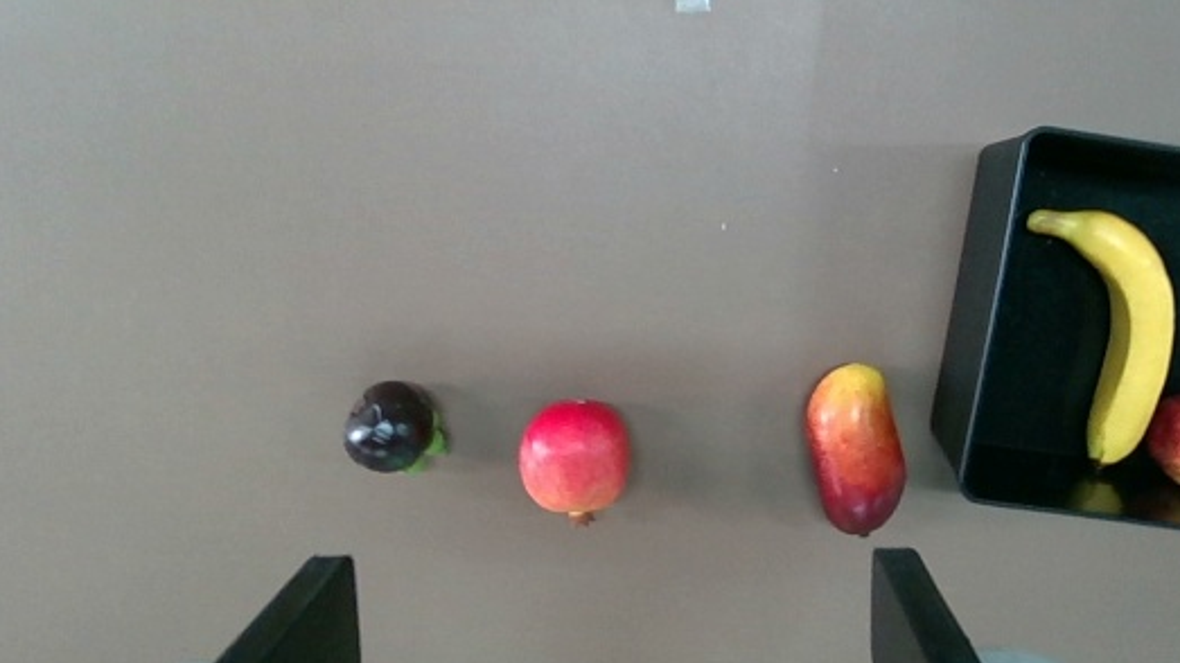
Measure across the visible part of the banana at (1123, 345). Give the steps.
Physical size ≈ 15.9 cm
Endpoints: (1087, 211), (1145, 426)
Size in the image = √((1145 - 1087)² + (426 - 211)²) = 223 px
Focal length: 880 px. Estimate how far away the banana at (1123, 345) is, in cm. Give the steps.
Distance from the camera = focal length · physical size / size in the image = 880 · 15.9 / 223 = 62.7 cm
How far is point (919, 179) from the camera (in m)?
0.628
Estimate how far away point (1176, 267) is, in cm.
63.7
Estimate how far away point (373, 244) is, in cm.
62.9
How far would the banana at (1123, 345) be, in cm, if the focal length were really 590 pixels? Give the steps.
Distance from the camera = focal length · physical size / size in the image = 590 · 15.9 / 223 = 42.1 cm
